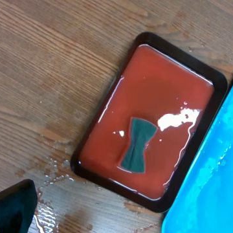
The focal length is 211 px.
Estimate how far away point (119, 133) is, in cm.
38.4
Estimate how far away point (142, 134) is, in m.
0.389
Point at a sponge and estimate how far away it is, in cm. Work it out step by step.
Pixel: (137, 145)
Edges: (132, 172), (145, 120)
Span in the image = sqrt((145 - 132)**2 + (172 - 120)**2) = 54 px
True span ~ 9.8 cm
Distance = focal length * true span / span in the image = 211 * 9.8 / 54 = 38.3 cm
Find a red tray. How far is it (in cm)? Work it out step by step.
Pixel: (156, 84)
Edges: (115, 192), (185, 52)
Span in the image = sqrt((185 - 115)**2 + (192 - 52)**2) = 157 px
True span ~ 29.3 cm
Distance = focal length * true span / span in the image = 211 * 29.3 / 157 = 39.4 cm
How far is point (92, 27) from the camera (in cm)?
38.9
